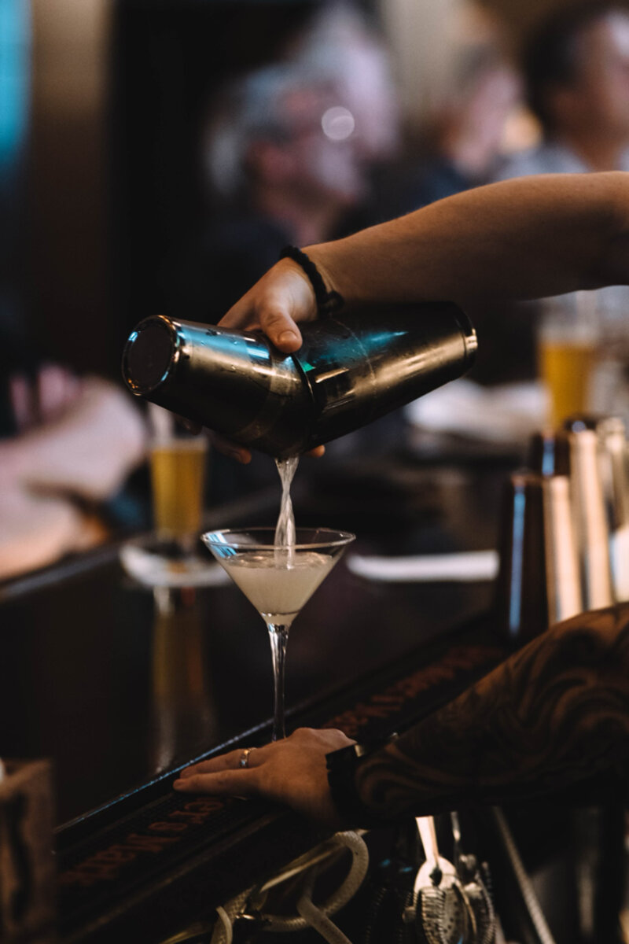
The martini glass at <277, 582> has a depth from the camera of 1.25 m.
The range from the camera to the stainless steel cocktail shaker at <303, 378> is 1.21 m.
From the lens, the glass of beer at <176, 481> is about 1.80 m away.
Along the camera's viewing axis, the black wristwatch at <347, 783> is 1.13 m out.
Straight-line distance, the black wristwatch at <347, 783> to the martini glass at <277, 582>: 0.18 m.
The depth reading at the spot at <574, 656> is 1.10 m.
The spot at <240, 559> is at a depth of 1.25 m.
